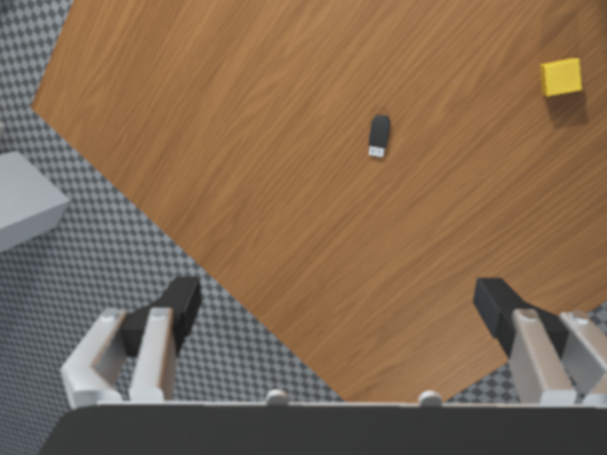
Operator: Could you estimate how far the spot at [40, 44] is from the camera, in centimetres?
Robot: ~136 cm
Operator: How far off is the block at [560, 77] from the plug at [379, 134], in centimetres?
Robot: ~16 cm
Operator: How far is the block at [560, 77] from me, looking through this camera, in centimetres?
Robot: ~33 cm
